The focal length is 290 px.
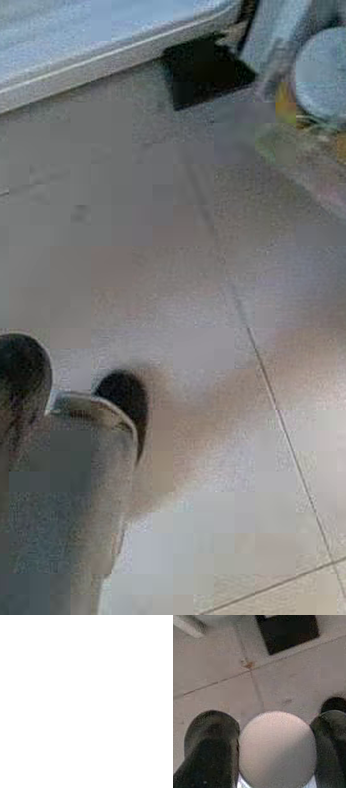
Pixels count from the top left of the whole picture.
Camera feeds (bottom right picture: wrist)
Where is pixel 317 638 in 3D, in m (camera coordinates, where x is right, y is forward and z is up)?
(0.120, 0.612, 0.129)

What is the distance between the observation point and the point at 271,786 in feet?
0.284

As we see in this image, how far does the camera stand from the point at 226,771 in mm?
67

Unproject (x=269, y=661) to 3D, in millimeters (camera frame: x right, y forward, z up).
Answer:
(20, 636, 86)

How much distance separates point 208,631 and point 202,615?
16.6cm

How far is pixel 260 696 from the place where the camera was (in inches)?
25.08

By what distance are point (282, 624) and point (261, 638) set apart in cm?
6.5

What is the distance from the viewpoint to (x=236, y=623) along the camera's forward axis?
2.079 feet

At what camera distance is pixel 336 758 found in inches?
2.86

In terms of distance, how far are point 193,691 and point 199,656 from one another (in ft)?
0.262

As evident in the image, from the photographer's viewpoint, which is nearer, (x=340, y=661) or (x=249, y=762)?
(x=249, y=762)

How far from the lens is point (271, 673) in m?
0.630

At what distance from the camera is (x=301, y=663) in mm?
616

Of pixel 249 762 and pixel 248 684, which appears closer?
pixel 249 762

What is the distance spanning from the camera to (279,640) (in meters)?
0.611

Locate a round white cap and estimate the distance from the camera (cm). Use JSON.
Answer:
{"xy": [276, 748], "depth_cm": 9.1}

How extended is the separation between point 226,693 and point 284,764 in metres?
0.571
